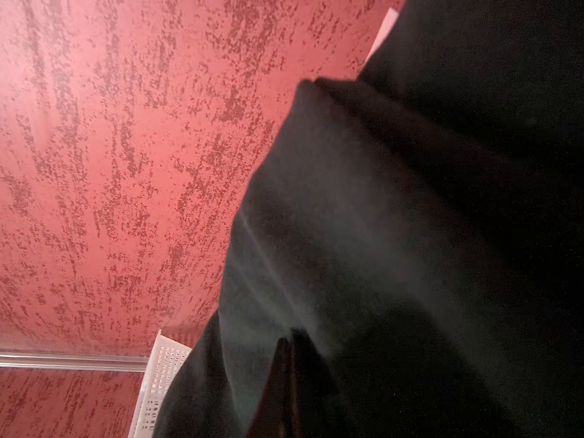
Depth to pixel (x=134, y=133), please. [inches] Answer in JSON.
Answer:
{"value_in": 10}
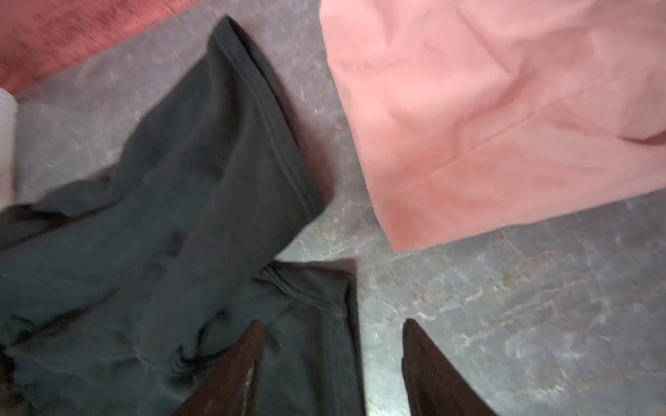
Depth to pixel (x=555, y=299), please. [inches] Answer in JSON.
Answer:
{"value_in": 6}
